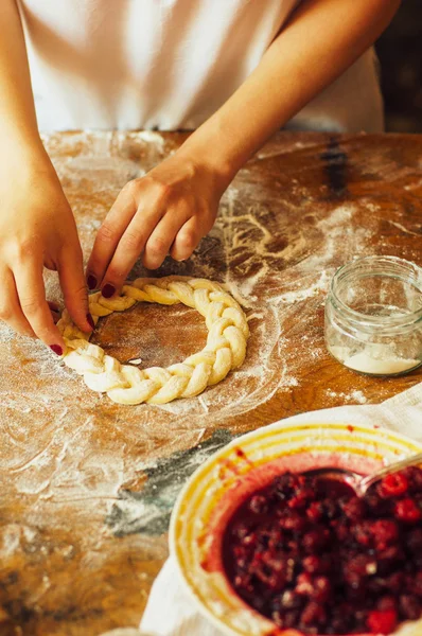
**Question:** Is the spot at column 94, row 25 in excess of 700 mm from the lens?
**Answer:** yes

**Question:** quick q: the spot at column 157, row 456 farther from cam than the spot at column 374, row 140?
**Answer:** no

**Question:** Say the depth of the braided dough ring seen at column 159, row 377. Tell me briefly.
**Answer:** The braided dough ring seen at column 159, row 377 sits about 862 mm away.

